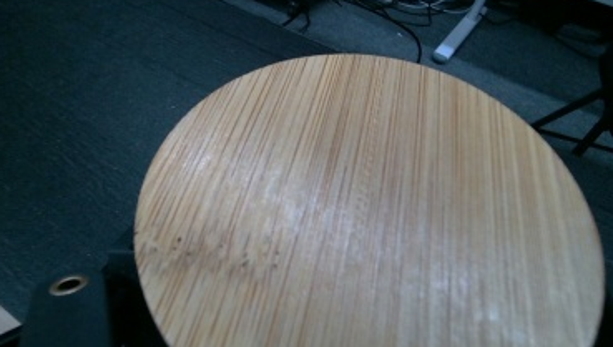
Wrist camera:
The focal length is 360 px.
how much behind the lid at (371,203) is pixel (573,120)
Answer 'skip' if you can't see it.
=> 140.4cm
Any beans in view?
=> no
